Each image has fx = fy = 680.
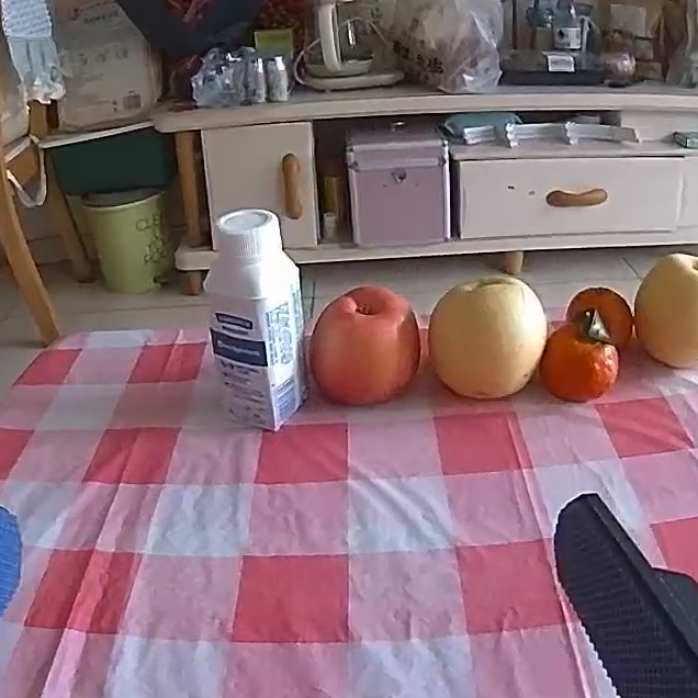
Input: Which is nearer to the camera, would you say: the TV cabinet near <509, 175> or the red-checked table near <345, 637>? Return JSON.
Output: {"estimate": "red-checked table"}
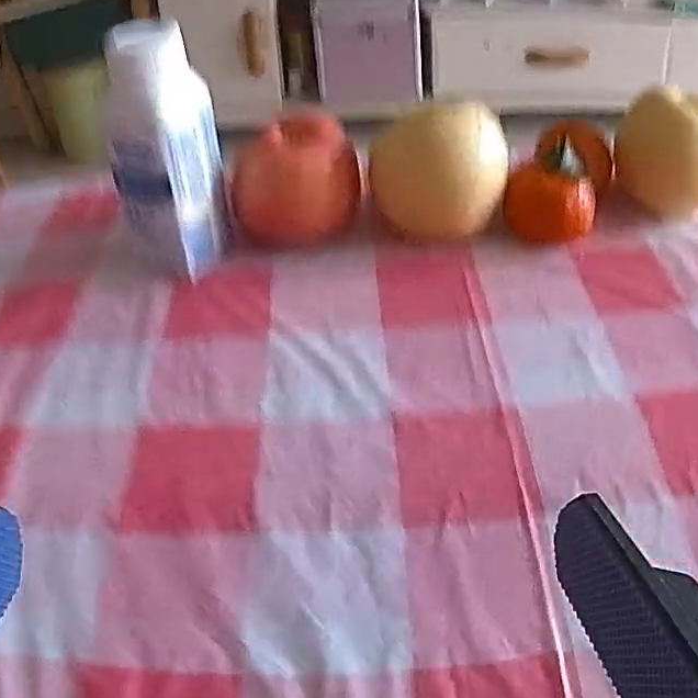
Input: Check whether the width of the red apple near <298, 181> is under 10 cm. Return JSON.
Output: {"estimate": true}
